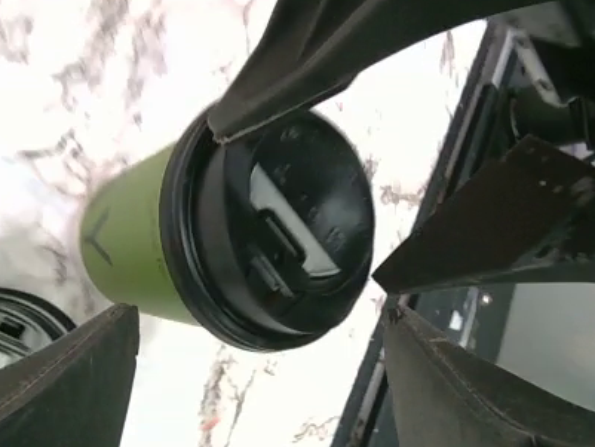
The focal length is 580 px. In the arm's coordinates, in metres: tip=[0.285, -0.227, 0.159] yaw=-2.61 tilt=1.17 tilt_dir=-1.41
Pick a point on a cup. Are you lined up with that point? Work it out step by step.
Cup: at (239, 239)
Spot straight below the gripper: (57, 327)
Gap right in the picture ≈ 0.008 m
Gap up in the picture ≈ 0.024 m
Picture right, in the arm's axes = (cos(yaw), sin(yaw)) = (cos(-2.61), sin(-2.61)) = (-0.862, -0.507)
Picture up, in the arm's axes = (-sin(yaw), cos(yaw)) = (0.507, -0.862)
Move = gap right × picture right + gap up × picture up = 0.008 × (-0.862, -0.507) + 0.024 × (0.507, -0.862) = (0.005, -0.025) m
New position = tip + move = (0.285, -0.227) + (0.005, -0.025) = (0.290, -0.252) m
Length of the move = √(0.005² + (-0.025)²) = 0.025 m
Lined up (within 0.02 m)? 0.025 ≥ 0.02, so no
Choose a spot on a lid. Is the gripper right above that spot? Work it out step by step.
Lid: at (285, 220)
Spot straight below the gripper: (57, 327)
Gap right in the picture ≈ 0.030 m
Gap up in the picture ≈ 0.033 m
Picture right, in the arm's axes = (cos(yaw), sin(yaw)) = (cos(-2.61), sin(-2.61)) = (-0.862, -0.507)
Picture up, in the arm's axes = (-sin(yaw), cos(yaw)) = (0.507, -0.862)
Move = gap right × picture right + gap up × picture up = 0.030 × (-0.862, -0.507) + 0.033 × (0.507, -0.862) = (-0.009, -0.044) m
New position = tip + move = (0.285, -0.227) + (-0.009, -0.044) = (0.276, -0.271) m
Length of the move = √((-0.009)² + (-0.044)²) = 0.045 m
Lined up (within 0.02 m)? 0.045 ≥ 0.02, so no
